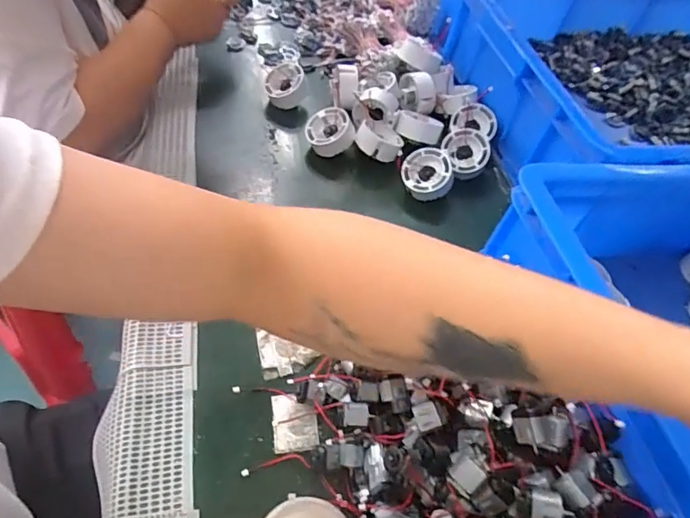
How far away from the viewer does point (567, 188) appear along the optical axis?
421 mm

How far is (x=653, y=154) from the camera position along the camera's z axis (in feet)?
1.50

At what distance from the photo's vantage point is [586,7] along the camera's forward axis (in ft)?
2.52

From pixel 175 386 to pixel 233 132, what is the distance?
0.34m

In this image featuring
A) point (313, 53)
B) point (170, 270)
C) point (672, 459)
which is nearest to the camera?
point (170, 270)

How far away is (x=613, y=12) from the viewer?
2.570 ft

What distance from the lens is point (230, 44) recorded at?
0.69 meters

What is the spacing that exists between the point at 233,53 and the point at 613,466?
25.70 inches

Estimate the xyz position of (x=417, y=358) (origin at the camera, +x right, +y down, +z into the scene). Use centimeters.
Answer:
(3.7, 5.1, 25.3)

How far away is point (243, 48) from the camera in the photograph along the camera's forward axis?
0.70 m

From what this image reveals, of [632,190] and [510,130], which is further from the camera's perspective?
[510,130]

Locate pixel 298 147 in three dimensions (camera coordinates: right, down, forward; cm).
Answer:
(-5.9, -13.9, 60.3)

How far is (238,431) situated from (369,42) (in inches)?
20.36

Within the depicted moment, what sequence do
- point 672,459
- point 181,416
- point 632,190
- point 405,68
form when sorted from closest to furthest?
point 672,459
point 181,416
point 632,190
point 405,68

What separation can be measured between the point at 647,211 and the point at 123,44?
0.59 m

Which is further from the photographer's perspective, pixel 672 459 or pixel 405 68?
pixel 405 68

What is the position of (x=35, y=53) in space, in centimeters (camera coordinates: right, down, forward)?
(-29.7, -19.7, 45.5)

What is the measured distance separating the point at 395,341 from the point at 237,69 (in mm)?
558

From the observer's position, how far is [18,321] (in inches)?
37.86

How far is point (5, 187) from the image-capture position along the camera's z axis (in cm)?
18.8

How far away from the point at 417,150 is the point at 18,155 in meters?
0.43

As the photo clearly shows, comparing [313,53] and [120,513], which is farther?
[313,53]

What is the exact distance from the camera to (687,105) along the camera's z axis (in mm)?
705
